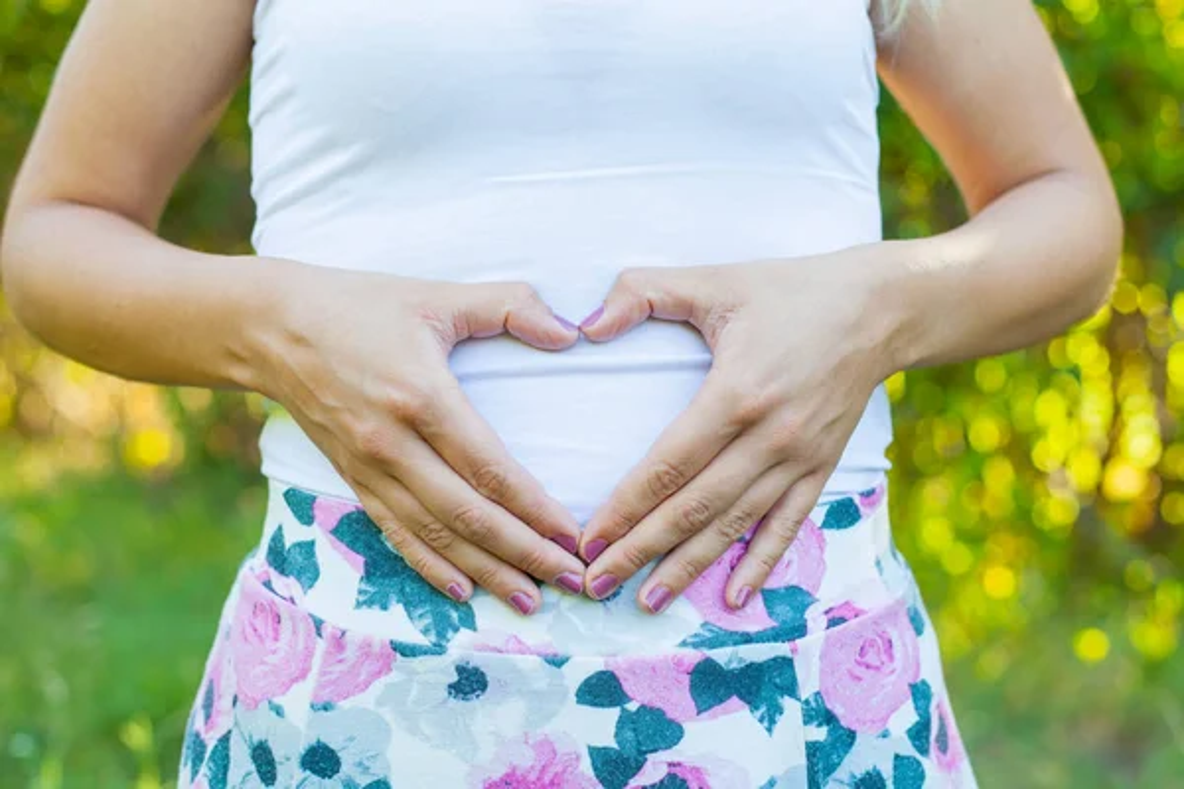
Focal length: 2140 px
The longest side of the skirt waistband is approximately 13.4 in.
